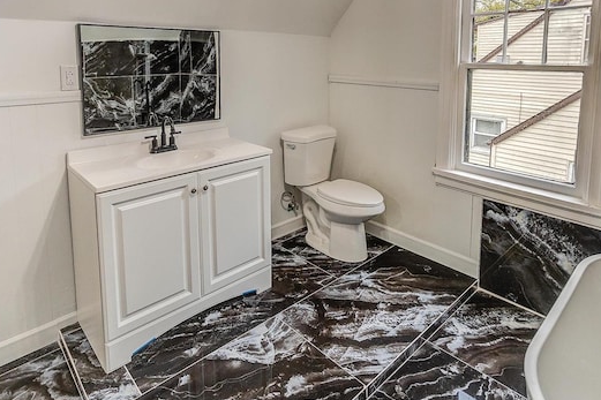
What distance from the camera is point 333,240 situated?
3.13 meters

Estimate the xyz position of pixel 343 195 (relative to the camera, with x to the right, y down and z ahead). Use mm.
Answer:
(269, -30, 3030)

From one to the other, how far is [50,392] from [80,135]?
1149 millimetres

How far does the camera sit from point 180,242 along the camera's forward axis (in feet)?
7.50

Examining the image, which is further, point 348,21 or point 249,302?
point 348,21

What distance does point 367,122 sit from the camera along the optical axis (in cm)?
332

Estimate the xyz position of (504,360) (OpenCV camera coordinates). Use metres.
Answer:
(0.93, 0.73, 2.21)

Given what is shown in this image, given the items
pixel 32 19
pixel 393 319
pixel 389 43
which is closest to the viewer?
pixel 32 19

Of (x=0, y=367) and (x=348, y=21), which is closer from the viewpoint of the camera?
(x=0, y=367)

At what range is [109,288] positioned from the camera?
207 centimetres

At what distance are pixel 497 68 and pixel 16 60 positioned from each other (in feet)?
7.58

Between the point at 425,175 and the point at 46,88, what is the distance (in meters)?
2.15

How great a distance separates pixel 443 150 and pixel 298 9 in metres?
1.26

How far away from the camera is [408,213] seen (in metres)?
3.20

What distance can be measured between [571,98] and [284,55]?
1.74m

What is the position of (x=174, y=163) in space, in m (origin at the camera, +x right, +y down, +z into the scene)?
(-0.67, -0.20, 2.55)

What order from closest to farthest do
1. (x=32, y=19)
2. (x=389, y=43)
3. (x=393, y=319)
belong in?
1. (x=32, y=19)
2. (x=393, y=319)
3. (x=389, y=43)

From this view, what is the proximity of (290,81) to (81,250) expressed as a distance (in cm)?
174

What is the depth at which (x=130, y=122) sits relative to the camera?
247 cm

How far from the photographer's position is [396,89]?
3.07 meters

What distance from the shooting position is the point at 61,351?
7.60ft

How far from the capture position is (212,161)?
2.36 meters

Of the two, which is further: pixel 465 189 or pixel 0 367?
pixel 465 189
